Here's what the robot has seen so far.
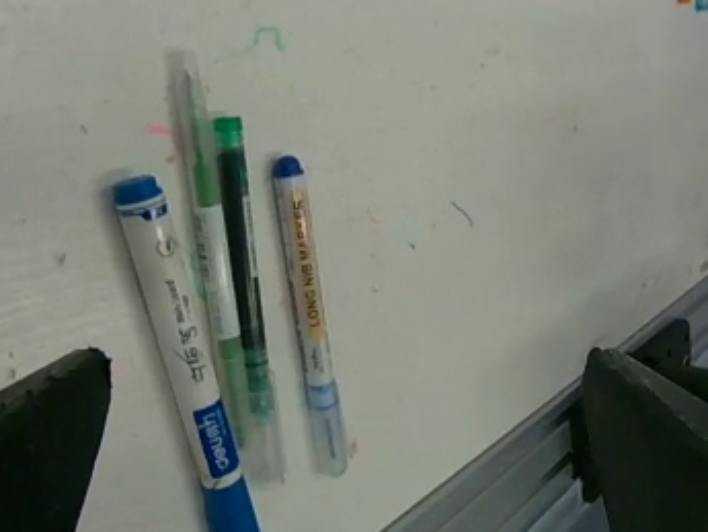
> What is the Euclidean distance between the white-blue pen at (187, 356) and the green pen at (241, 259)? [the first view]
~0.041 m
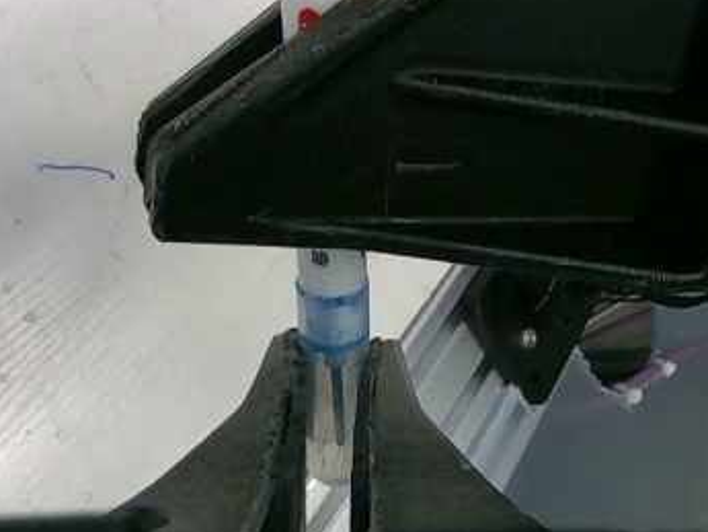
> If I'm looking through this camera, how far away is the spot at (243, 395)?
~0.286 m
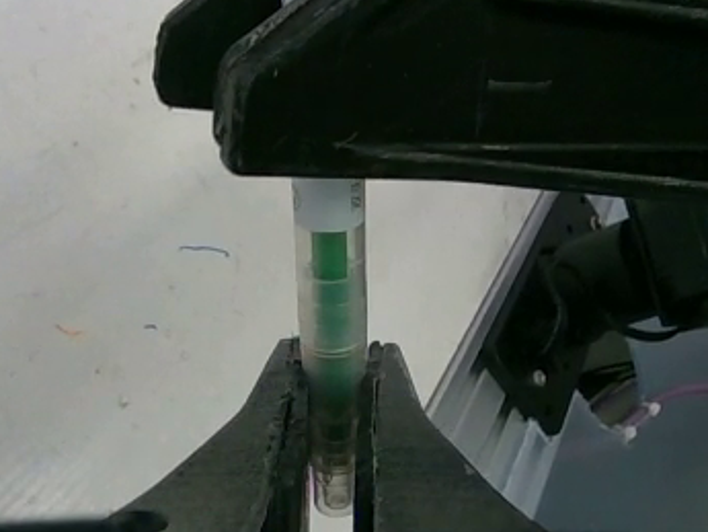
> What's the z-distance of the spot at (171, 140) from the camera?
~0.347 m
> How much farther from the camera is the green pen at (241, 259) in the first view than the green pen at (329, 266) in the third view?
0.182 m
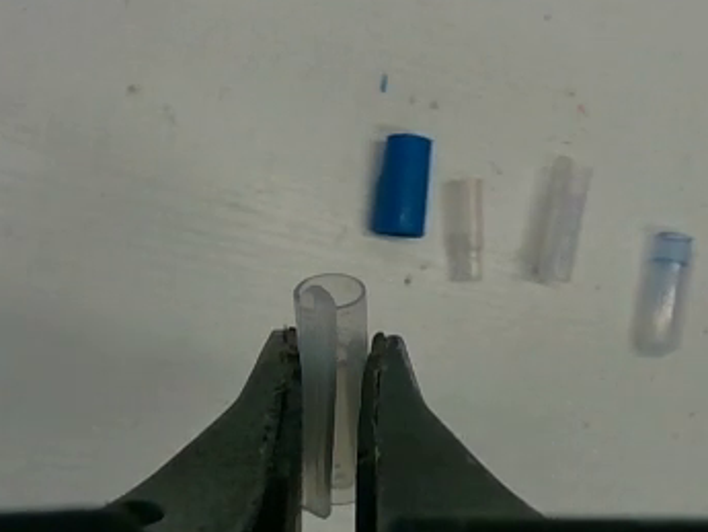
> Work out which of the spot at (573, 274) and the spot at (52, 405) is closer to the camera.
The spot at (52, 405)
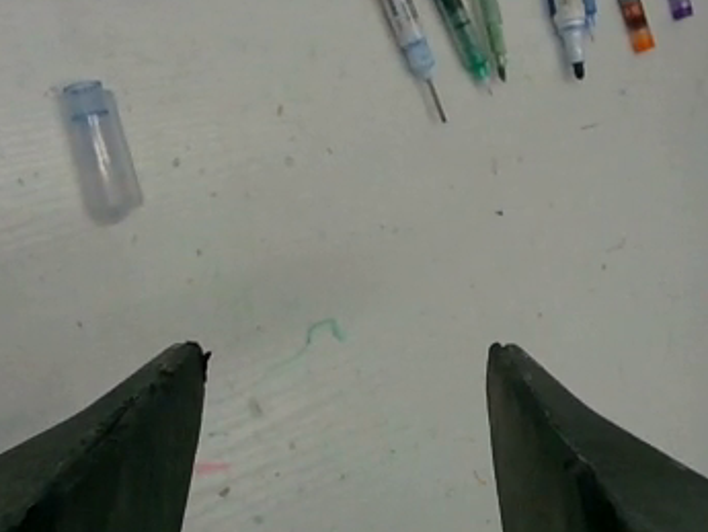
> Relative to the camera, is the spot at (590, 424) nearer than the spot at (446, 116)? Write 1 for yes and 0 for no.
1
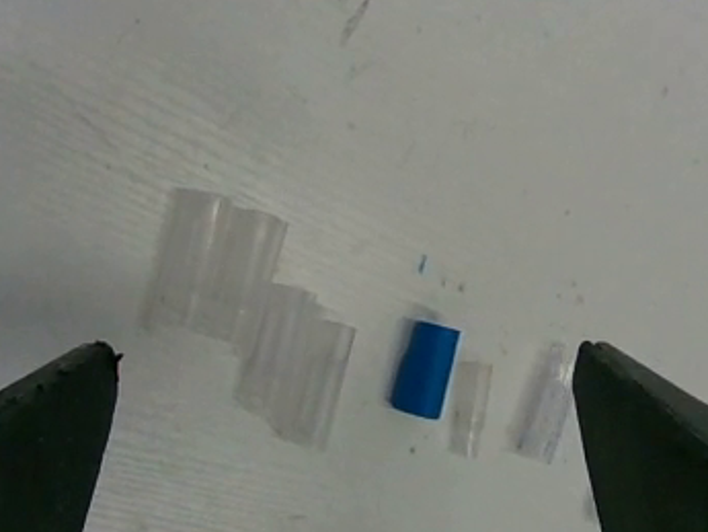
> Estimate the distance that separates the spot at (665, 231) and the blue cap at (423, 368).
~0.131 m
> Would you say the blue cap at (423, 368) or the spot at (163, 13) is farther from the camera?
The blue cap at (423, 368)
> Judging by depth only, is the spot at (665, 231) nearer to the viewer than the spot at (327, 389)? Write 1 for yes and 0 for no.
0
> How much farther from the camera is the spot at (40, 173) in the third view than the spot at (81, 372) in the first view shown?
0.163 m
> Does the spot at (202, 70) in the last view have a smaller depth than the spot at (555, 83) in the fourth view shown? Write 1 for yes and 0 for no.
1
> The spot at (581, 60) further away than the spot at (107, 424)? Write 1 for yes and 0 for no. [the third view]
0
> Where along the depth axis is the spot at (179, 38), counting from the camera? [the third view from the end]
~0.238 m
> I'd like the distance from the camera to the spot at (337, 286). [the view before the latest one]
~0.298 m
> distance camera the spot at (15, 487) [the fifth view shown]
~0.088 m
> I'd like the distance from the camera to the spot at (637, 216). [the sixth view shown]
~0.317 m
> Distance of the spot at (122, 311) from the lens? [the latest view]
~0.232 m
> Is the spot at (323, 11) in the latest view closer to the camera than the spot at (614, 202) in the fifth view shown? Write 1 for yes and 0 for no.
1
